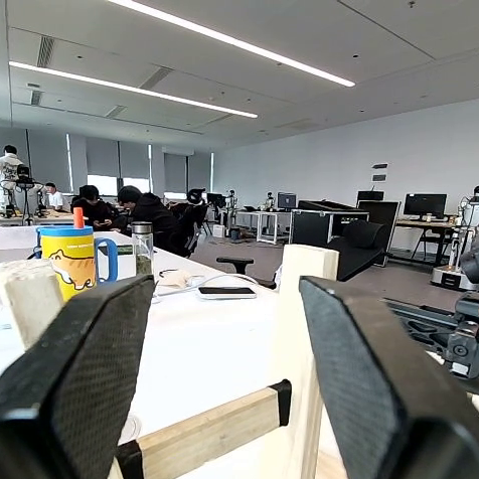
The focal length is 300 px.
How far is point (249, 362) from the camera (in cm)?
49.8
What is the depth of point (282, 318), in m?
0.217
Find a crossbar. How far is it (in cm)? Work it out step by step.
Position in the image: (205, 435)
Edge pixels: (200, 415), (217, 457)
Apparent size = sqrt((217 - 200)^2 + (457 - 415)^2) = 45 px
Physical size: about 2.6 cm
Depth = focal length * physical size / apparent size = 300 * 2.6 / 45 = 17.3 cm
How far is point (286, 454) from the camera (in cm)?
20.4
